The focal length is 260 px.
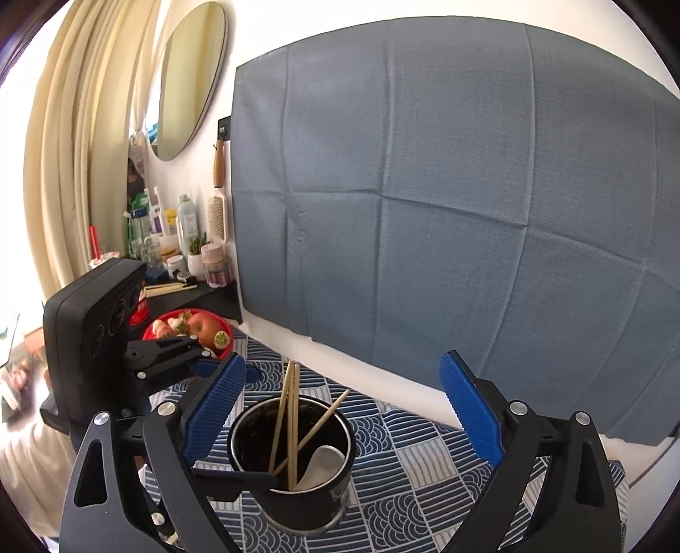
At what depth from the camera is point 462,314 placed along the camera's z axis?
1.142 ft

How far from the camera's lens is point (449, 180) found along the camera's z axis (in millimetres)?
300

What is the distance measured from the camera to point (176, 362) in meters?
0.166

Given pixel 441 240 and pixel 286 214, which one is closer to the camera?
pixel 441 240

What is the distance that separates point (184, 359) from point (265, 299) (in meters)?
0.426

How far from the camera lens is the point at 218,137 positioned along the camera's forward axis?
1.692 feet

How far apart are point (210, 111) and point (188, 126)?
0.110 meters

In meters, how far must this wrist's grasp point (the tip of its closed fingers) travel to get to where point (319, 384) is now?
0.341

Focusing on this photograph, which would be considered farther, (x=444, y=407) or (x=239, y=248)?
(x=239, y=248)

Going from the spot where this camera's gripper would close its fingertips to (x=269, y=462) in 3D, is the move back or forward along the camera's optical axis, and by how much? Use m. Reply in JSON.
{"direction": "forward", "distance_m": 0.097}

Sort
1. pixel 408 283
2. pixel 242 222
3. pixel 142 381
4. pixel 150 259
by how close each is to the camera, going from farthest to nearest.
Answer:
pixel 150 259
pixel 242 222
pixel 408 283
pixel 142 381

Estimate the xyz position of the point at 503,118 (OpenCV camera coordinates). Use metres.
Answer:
(0.205, -0.206, 0.229)

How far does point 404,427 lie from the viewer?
13.95 inches

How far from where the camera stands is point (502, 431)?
6.2cm

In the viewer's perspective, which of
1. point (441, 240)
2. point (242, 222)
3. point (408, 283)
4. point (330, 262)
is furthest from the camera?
point (242, 222)

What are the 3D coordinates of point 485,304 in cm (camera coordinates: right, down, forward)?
(20.4, 3.0, 32.3)

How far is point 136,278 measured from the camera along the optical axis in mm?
125

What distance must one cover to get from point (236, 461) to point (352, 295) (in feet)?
1.089

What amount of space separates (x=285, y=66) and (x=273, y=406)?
1.782 feet

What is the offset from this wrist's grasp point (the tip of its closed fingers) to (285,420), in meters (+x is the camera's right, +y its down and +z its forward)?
(-0.053, 0.095, 0.094)

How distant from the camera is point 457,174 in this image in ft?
0.957

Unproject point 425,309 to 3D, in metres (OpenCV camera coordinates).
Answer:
(0.130, 0.040, 0.380)

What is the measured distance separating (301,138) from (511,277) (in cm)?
39.3

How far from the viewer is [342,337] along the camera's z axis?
0.501 meters

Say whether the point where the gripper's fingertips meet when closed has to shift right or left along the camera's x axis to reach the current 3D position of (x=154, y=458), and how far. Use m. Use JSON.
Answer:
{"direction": "left", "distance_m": 0.058}

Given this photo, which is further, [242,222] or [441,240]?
[242,222]
